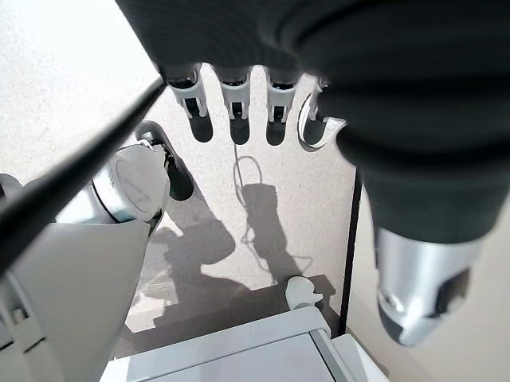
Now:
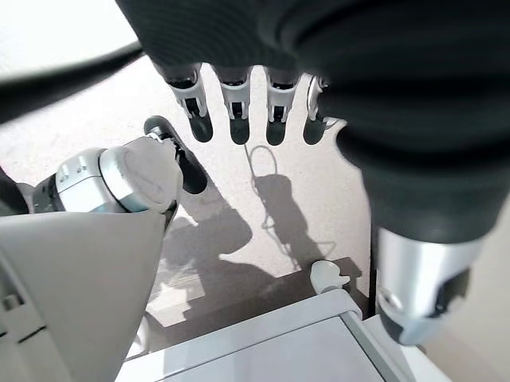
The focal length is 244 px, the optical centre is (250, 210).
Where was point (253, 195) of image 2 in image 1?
[238, 206]
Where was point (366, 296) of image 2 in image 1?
[338, 315]
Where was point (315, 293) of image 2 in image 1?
[289, 308]
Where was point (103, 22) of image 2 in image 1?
[107, 27]
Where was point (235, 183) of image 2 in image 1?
[220, 194]
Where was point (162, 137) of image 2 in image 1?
[153, 143]
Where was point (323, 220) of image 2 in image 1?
[302, 237]
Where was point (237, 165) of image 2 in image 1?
[224, 175]
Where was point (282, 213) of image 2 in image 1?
[264, 225]
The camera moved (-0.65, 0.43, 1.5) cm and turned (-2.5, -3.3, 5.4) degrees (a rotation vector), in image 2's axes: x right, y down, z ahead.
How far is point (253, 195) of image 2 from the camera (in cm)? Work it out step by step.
In image 1: (238, 206)
Lens distortion: small
With the camera's turn undone = (238, 206) rotated by (2.5, 3.3, -5.4) degrees = (251, 196)
Parallax in x = 251 − 253 = -2 px, too small to triangulate
Depth ≈ 61.5 cm
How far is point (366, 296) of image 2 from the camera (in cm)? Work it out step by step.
In image 1: (338, 315)
Lens distortion: small
With the camera's turn undone = (338, 315) rotated by (2.5, 3.3, -5.4) degrees = (362, 296)
Parallax in x = 362 − 366 = -4 px, too small to triangulate
Depth ≈ 72.2 cm
